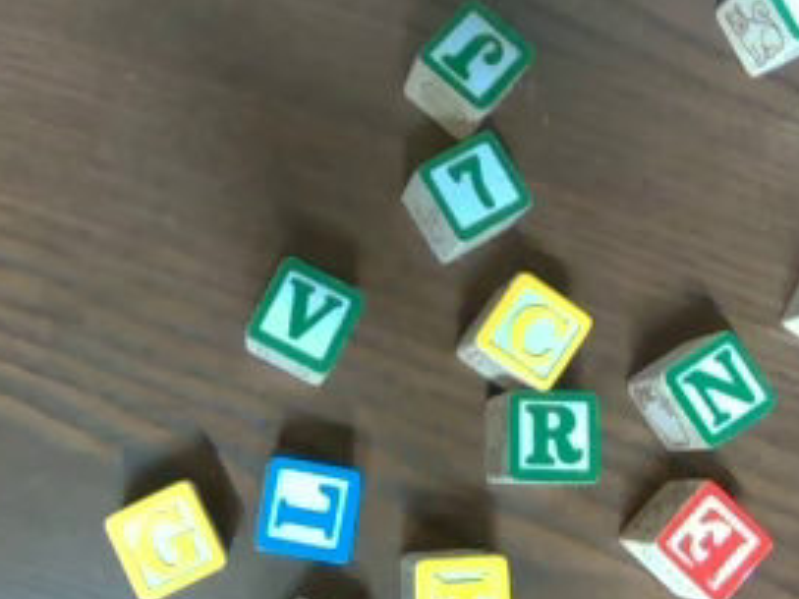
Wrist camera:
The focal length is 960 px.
will need to grip the blue-framed cube at x=313, y=491, how wide is it

That'd be about 0.032 m.

Estimate the distance between the camera and the block at x=791, y=4.

0.332 m or so.

Estimate depth: the blue-framed cube at x=313, y=491.

I'd estimate 0.307 m.

